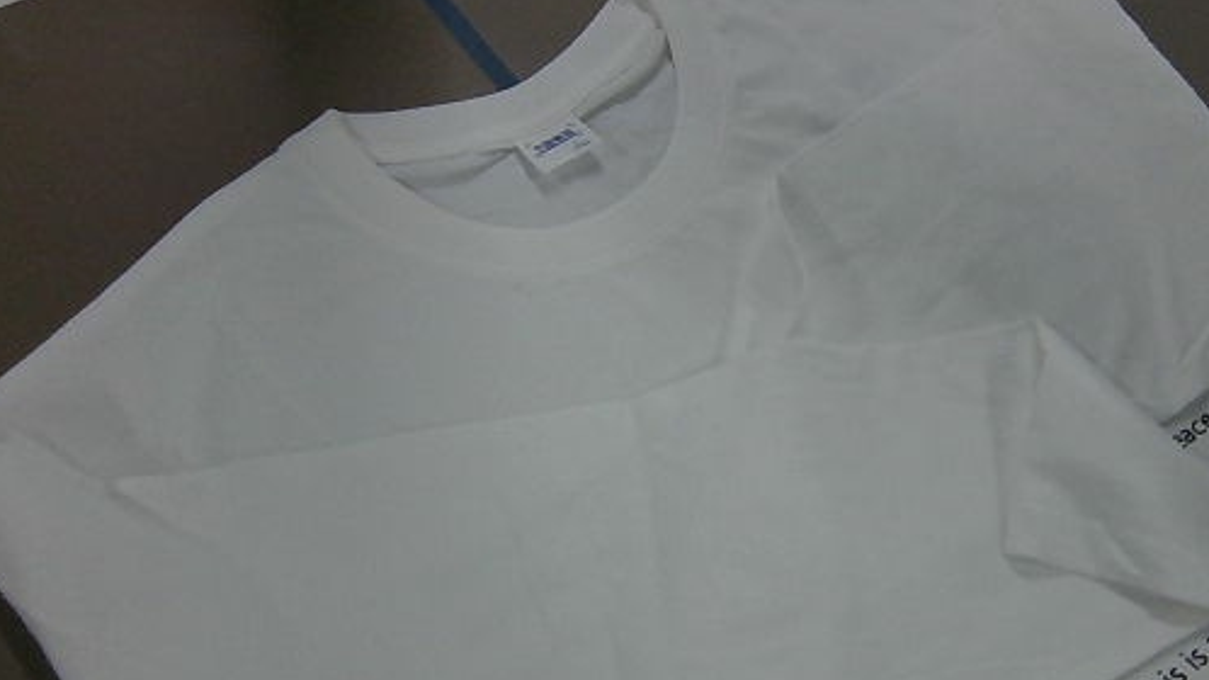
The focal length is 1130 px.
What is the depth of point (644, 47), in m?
0.510
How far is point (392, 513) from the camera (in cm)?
39.9
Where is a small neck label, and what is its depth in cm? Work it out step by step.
Location: (562, 142)
Edges: (527, 160), (591, 130)
Apparent span = sqrt((591 - 527)^2 + (160 - 130)^2) = 71 px
Physical span ≈ 3.1 cm
Depth = focal length * physical span / apparent span = 1130 * 3.1 / 71 = 49.3 cm
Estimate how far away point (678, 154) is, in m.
0.487
